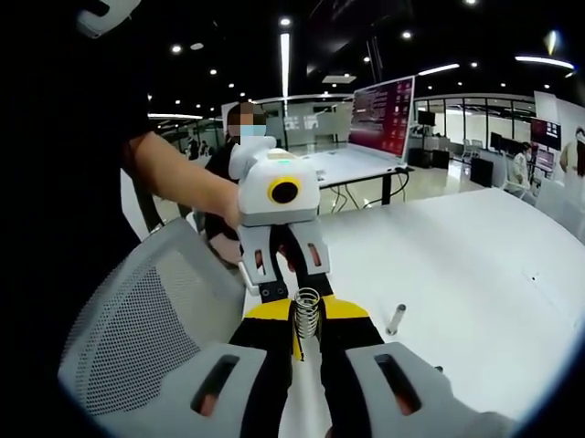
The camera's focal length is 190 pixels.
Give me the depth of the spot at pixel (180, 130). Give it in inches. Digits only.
183.1
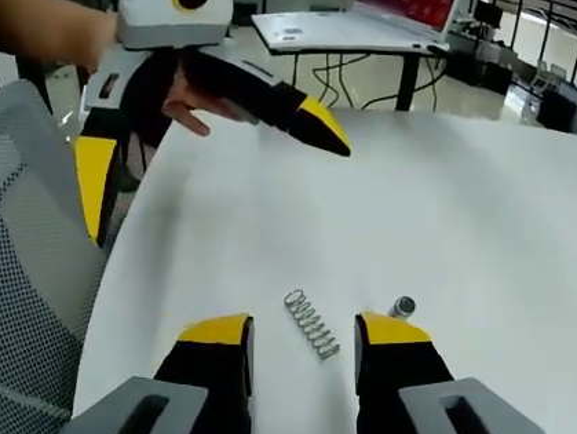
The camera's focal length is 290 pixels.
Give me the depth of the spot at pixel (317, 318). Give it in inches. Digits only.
7.5
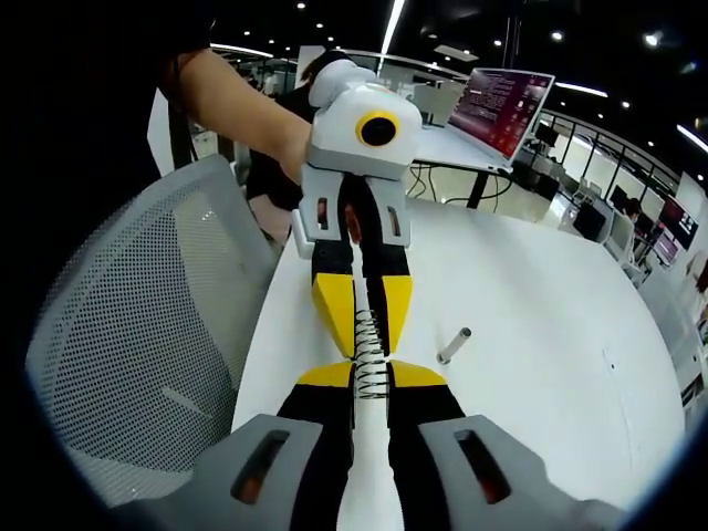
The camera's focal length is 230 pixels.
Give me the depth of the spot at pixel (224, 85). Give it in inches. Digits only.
7.3
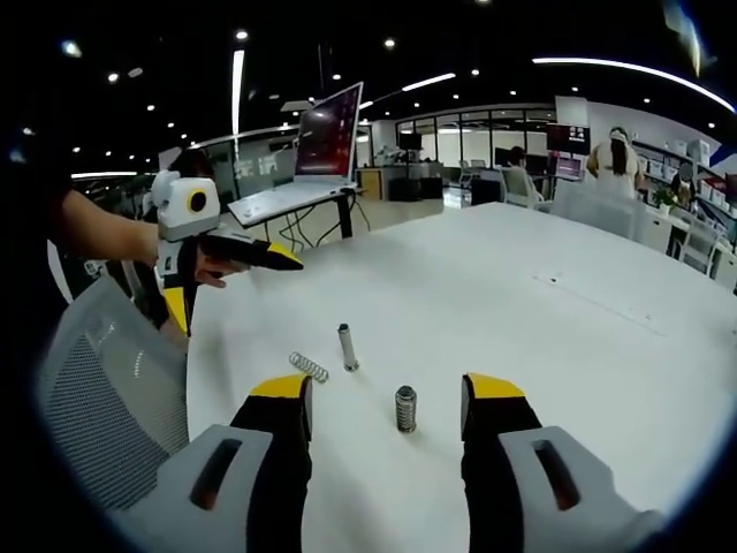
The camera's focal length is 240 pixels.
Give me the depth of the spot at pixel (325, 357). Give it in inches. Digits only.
10.6
